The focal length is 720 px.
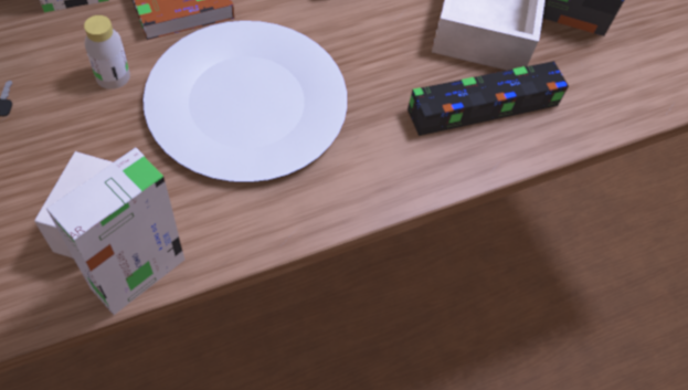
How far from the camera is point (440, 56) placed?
960mm

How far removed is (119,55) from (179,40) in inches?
4.18

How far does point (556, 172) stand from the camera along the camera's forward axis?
0.89m

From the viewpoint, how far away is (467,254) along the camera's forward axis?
5.032 ft

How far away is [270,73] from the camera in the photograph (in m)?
0.92

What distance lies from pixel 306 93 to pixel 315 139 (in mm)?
77

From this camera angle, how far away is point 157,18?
920mm

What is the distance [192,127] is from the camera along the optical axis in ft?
2.83

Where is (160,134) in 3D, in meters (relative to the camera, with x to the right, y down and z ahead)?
(-0.218, -0.072, 0.845)

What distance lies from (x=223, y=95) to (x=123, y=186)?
29.8cm

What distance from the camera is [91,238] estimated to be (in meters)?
0.61

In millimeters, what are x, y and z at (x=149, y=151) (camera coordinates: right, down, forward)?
(-231, -51, 847)

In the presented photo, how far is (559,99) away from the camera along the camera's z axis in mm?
919

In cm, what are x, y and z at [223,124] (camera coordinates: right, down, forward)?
(-14.7, -8.7, 87.1)

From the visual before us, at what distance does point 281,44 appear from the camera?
93.4cm
